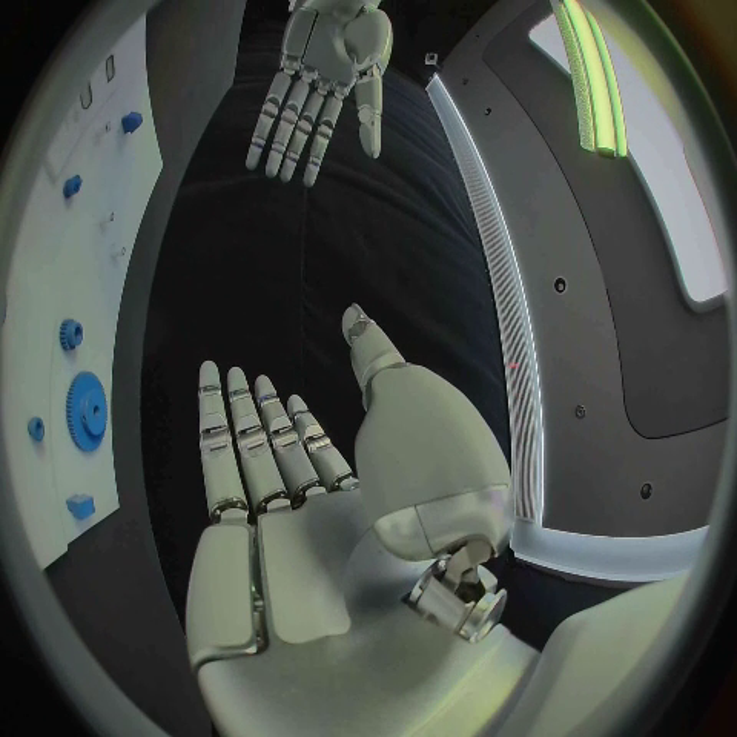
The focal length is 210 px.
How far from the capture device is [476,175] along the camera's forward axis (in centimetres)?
119.9

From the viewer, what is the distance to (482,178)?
115.9cm

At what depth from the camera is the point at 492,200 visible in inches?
44.06

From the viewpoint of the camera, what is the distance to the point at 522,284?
99.9cm

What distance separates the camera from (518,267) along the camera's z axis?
1.016m

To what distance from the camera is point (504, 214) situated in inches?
41.88

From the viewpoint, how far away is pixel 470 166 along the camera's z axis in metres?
1.229

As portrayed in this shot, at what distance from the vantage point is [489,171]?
1112mm

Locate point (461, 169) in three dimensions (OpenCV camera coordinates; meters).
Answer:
(0.819, -1.327, 1.301)

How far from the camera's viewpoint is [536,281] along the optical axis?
927 millimetres
